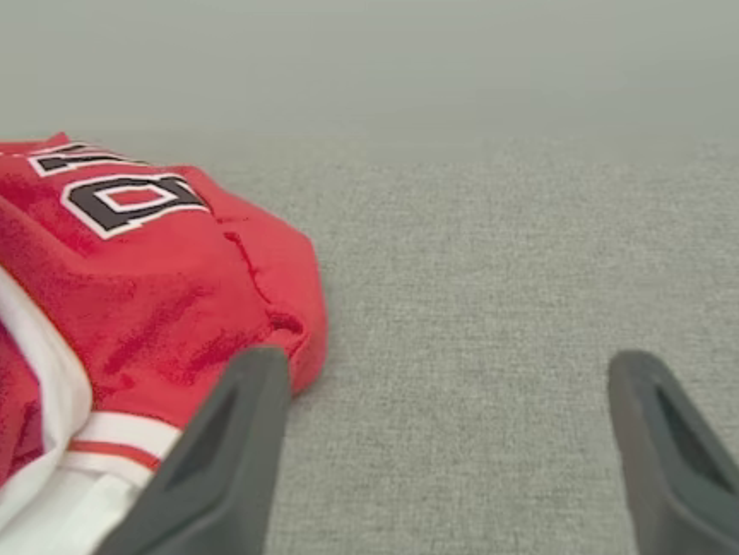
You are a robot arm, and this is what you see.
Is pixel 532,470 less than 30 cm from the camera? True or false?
true

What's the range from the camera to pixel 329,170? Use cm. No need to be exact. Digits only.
38

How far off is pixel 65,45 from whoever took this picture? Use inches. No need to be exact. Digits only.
30

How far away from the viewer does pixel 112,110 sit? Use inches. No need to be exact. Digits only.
31

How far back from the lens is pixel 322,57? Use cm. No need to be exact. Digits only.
72

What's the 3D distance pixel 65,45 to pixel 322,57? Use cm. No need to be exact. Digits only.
22

